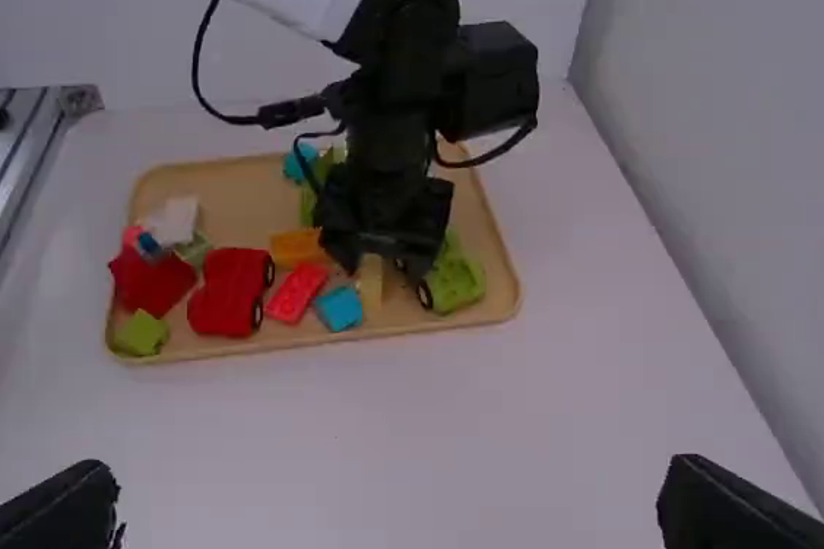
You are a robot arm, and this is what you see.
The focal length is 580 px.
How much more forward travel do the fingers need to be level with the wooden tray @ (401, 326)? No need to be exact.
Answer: 37 cm from the fingertips.
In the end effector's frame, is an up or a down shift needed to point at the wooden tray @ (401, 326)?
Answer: Shift down.
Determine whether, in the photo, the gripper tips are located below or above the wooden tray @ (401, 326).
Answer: The gripper tips appear below the wooden tray @ (401, 326) in the photo.
